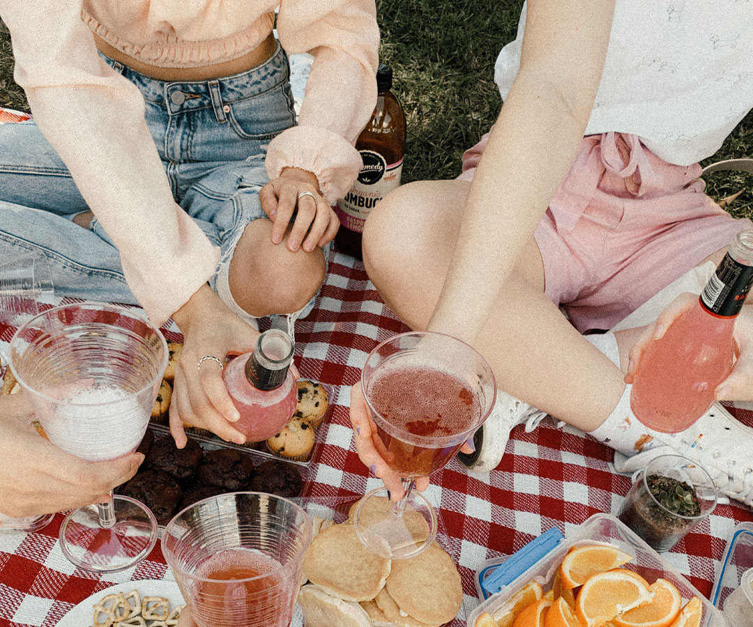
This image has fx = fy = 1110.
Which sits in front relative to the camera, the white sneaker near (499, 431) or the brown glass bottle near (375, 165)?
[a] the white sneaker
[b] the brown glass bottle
[a]
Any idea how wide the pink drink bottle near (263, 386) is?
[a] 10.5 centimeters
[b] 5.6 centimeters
[b]
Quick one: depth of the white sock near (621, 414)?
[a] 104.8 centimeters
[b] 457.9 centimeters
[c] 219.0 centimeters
[a]
